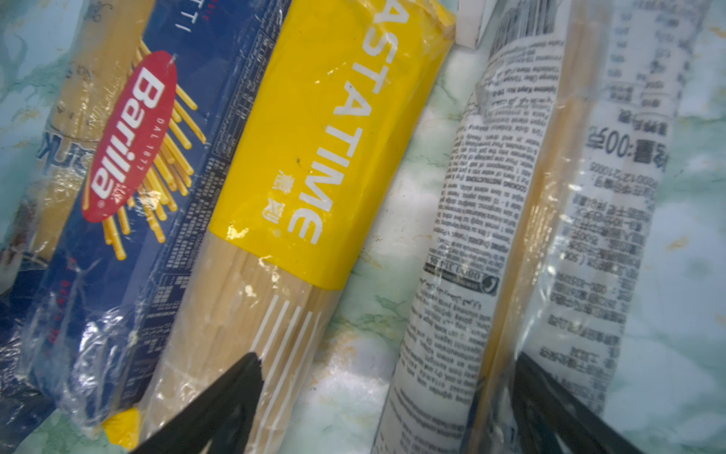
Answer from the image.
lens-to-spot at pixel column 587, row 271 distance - 86 millimeters
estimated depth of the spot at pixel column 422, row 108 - 132 millimeters
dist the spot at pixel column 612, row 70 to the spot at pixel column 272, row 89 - 141 millimeters
